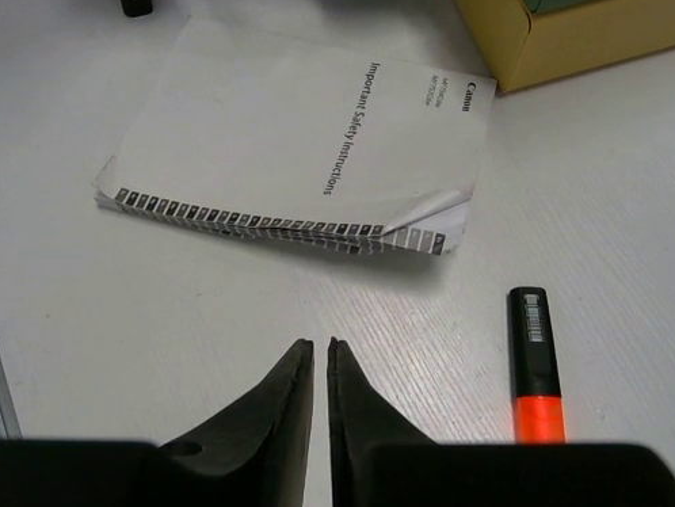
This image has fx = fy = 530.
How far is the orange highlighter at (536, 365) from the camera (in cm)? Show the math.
Actual size ~ 2.8 cm
Opposite edges: (510, 368), (555, 363)
Apparent size = sqrt((555 - 510)**2 + (368 - 363)**2) = 45 px
Distance from the camera = focal length * actual size / apparent size = 530 * 2.8 / 45 = 33.0 cm
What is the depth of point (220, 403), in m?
0.335
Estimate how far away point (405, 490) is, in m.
0.032
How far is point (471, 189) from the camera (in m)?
0.354
